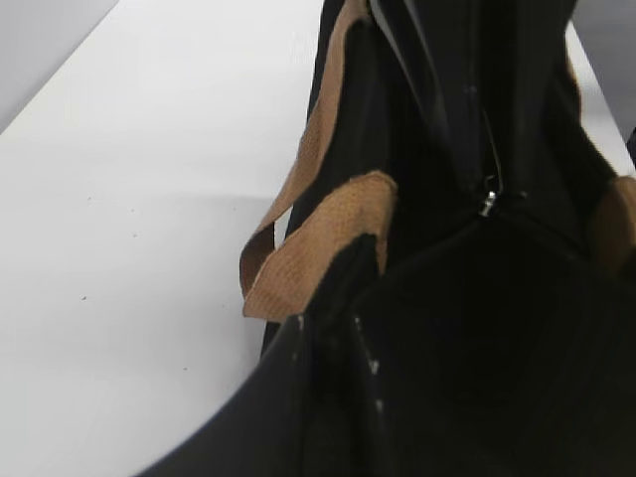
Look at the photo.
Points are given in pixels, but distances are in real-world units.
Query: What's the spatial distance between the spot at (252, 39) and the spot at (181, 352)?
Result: roughly 416 millimeters
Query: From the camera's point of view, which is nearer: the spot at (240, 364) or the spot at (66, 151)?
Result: the spot at (240, 364)
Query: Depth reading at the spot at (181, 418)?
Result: roughly 284 millimeters
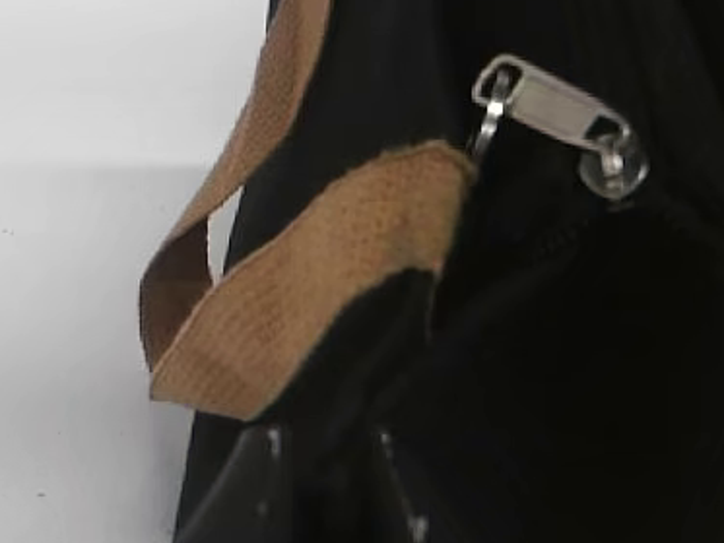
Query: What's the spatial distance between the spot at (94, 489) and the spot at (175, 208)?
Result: roughly 125 millimeters
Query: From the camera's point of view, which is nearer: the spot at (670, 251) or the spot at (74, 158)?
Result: the spot at (670, 251)
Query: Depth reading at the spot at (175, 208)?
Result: roughly 386 millimeters
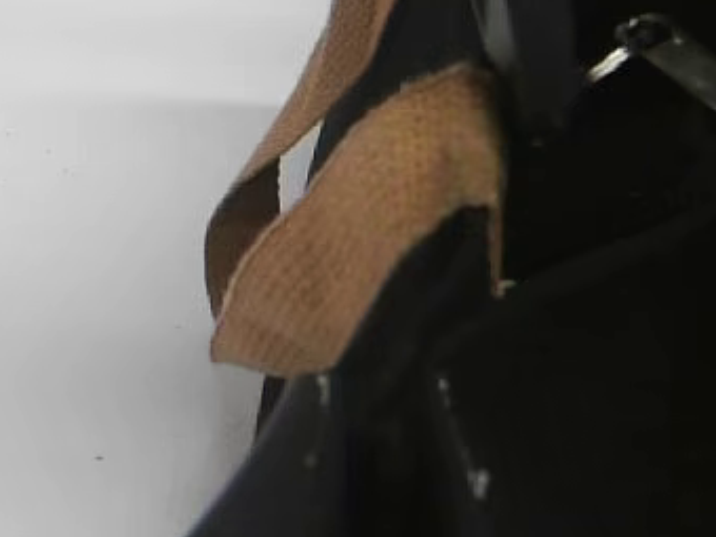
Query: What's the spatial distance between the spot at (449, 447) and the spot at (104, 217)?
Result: roughly 297 millimeters
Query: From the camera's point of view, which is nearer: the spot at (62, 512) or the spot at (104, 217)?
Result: the spot at (62, 512)
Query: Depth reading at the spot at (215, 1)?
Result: roughly 446 millimeters
